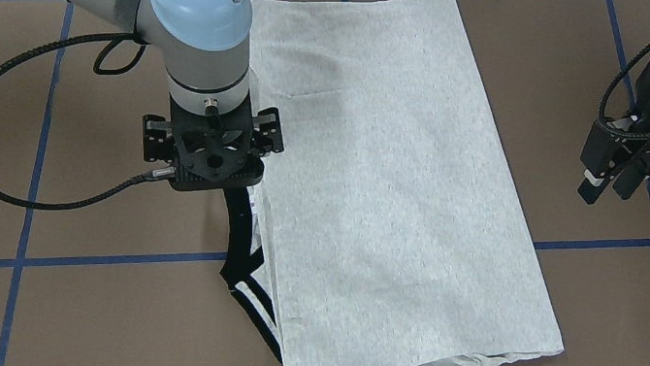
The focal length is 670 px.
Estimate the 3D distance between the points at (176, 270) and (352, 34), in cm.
40.3
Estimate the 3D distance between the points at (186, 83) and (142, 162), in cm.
33.0
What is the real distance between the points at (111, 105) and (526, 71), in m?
0.577
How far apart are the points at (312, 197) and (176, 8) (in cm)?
39.0
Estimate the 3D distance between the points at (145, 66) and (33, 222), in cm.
25.2
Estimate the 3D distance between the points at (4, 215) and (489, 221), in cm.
60.9
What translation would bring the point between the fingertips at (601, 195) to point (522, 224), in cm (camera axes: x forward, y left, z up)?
14.3, 5.6, -4.4
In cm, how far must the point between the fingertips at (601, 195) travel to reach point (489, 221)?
18.0
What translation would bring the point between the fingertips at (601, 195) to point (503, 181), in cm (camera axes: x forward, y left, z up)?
16.3, 7.8, 1.1
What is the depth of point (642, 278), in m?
0.840
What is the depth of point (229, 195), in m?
0.851
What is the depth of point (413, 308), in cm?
78.0
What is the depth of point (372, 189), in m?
0.860
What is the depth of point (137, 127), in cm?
89.0
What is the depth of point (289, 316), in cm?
78.1
